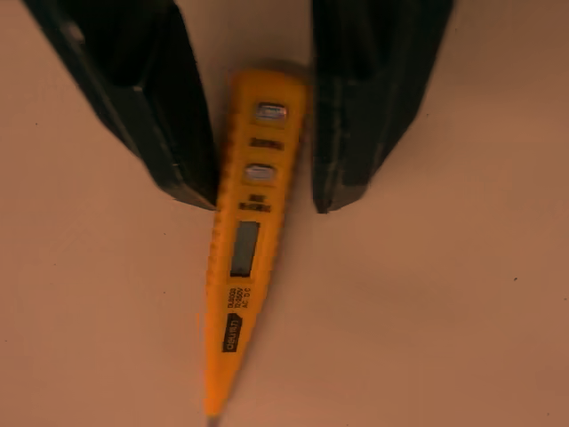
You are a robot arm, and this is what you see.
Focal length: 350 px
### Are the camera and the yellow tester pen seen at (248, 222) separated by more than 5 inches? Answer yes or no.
no

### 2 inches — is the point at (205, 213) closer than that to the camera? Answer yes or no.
no

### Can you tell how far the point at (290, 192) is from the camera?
approximately 3.9 inches

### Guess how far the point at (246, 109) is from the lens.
approximately 3.2 inches

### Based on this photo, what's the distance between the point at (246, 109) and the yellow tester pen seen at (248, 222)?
approximately 1.1 inches

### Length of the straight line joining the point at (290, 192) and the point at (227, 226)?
approximately 0.8 inches

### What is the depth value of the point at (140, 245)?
approximately 4.1 inches

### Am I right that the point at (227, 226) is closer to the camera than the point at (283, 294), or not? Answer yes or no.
yes

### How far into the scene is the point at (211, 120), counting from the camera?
approximately 3.6 inches

